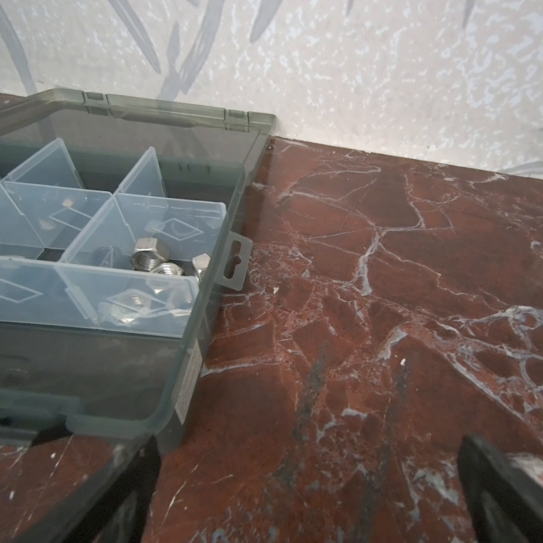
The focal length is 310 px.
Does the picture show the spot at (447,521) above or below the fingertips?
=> below
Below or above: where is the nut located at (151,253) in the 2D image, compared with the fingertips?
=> above
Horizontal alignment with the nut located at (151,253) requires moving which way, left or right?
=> left
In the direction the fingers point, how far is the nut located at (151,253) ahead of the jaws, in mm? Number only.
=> 140
